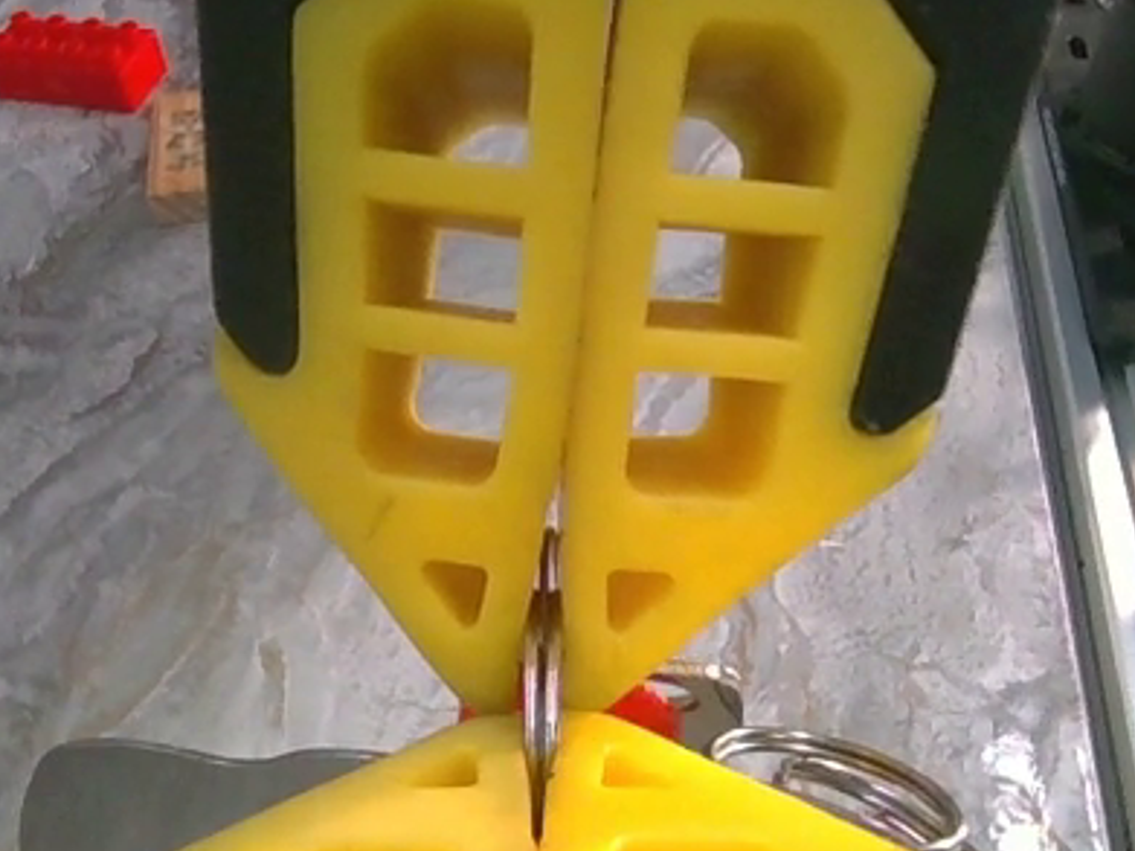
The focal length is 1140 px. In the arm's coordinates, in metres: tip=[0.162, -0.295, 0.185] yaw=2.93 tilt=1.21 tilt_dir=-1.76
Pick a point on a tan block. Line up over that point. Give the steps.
Tan block: pixel (175, 146)
Spot straight below the gripper: (529, 785)
Error right in the image: about -0.134 m
Error up in the image: about 0.297 m
Image right, in the arm's axes = (cos(yaw), sin(yaw)) = (cos(2.93), sin(2.93)) = (-0.978, 0.210)
Image up, in the arm's axes = (-sin(yaw), cos(yaw)) = (-0.210, -0.978)
Move = error right * image right + error up * image up = -0.134 * (-0.978, 0.210) + 0.297 * (-0.210, -0.978) = (0.069, -0.319) m
New position = tip + move = (0.162, -0.295) + (0.069, -0.319) = (0.231, -0.614) m
Length of the move = sqrt(0.069^2 + (-0.319)^2) = 0.326 m
Lined up before the move (within 0.02 m)? 0.326 >= 0.02, so no
